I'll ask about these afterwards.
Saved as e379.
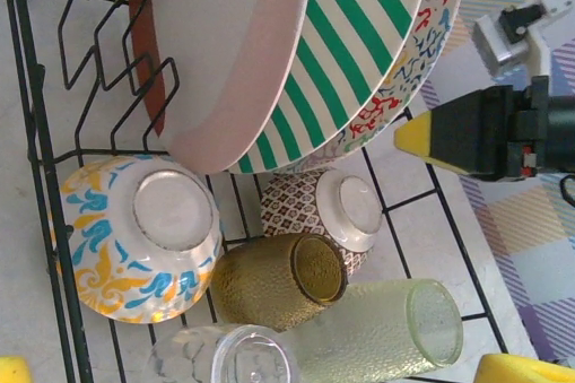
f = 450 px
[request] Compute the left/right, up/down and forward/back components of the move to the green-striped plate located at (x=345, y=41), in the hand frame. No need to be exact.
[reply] right by 6 cm, up by 5 cm and forward by 21 cm
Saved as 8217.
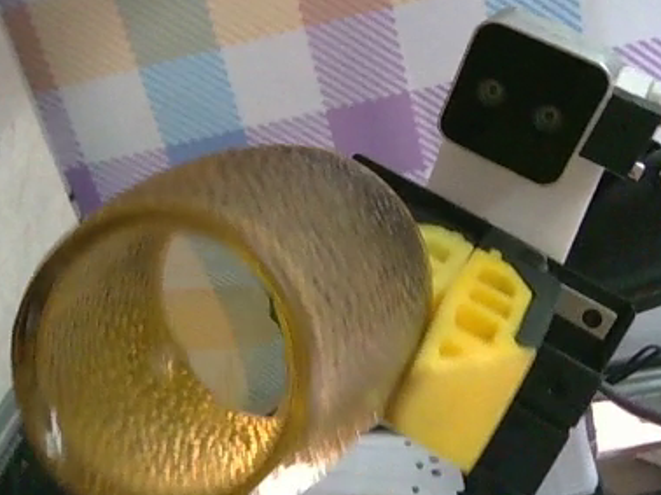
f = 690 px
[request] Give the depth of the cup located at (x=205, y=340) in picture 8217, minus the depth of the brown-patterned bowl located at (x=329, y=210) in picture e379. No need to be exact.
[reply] -23 cm
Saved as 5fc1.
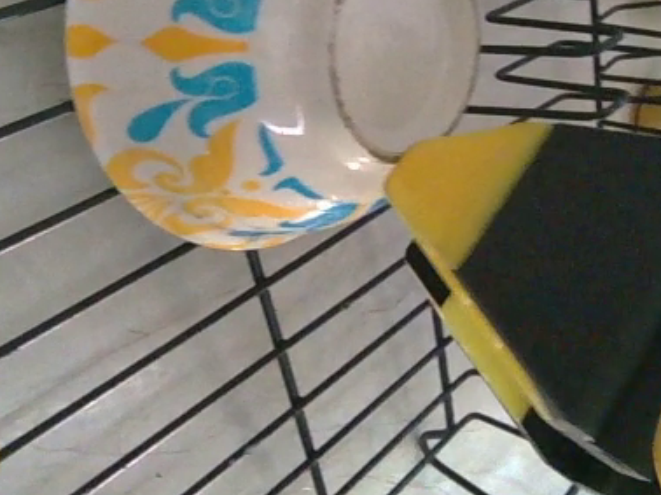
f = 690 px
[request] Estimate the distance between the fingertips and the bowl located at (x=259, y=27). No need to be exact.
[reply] around 8 cm
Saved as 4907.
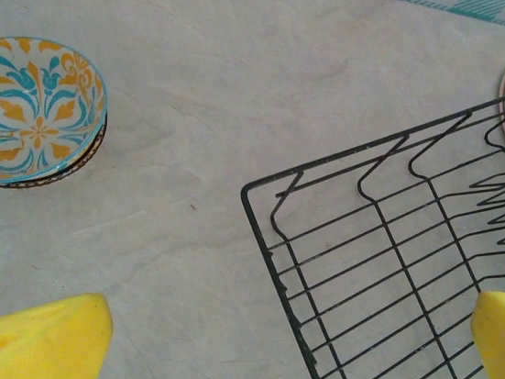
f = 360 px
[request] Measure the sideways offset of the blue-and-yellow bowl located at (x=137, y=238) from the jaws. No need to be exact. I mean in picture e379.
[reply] left by 6 cm
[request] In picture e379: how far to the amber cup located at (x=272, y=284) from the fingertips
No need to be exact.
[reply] around 20 cm
